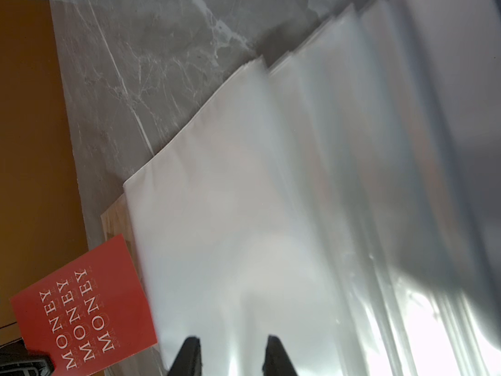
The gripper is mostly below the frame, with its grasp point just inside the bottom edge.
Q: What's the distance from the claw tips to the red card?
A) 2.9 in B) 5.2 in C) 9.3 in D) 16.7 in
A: C
